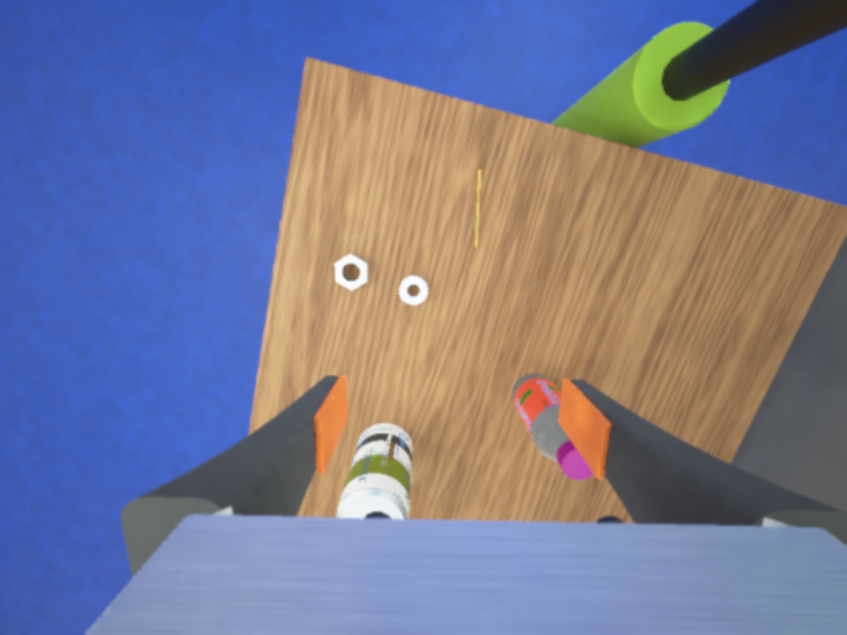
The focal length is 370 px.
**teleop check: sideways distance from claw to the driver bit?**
4.0 centimetres right.

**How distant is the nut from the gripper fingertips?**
~27.8 centimetres.

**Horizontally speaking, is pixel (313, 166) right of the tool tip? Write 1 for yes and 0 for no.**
0

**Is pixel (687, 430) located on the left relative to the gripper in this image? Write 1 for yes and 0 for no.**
0

